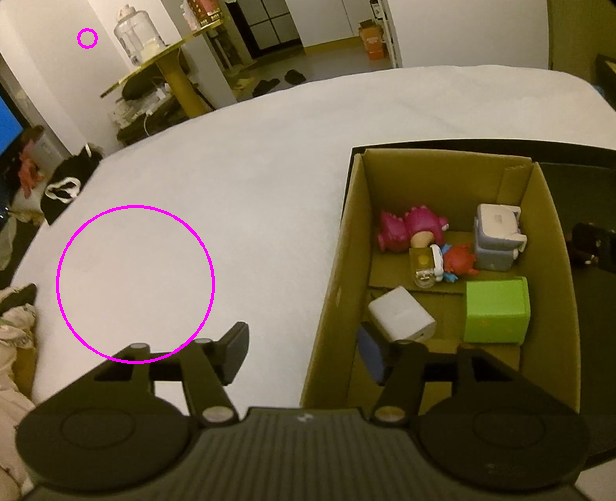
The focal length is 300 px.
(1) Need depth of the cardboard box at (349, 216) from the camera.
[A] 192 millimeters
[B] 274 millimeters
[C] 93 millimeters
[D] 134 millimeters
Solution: [A] 192 millimeters
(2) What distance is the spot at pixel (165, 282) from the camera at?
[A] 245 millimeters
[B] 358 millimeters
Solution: [B] 358 millimeters
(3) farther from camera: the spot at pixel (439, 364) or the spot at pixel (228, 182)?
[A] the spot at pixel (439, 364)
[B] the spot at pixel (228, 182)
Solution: [B] the spot at pixel (228, 182)
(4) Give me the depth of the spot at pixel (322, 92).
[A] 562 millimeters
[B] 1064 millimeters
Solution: [A] 562 millimeters
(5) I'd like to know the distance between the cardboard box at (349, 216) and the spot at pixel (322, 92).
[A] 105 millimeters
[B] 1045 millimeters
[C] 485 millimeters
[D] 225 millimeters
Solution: [C] 485 millimeters
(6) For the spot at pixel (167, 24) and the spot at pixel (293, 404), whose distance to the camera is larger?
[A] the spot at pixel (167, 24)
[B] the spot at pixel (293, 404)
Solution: [A] the spot at pixel (167, 24)
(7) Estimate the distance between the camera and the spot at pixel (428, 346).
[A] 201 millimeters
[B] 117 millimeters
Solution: [A] 201 millimeters
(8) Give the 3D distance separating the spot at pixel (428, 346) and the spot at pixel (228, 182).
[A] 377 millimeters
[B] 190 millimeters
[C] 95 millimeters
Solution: [A] 377 millimeters
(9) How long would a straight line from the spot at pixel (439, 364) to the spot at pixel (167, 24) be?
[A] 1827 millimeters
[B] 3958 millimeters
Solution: [A] 1827 millimeters
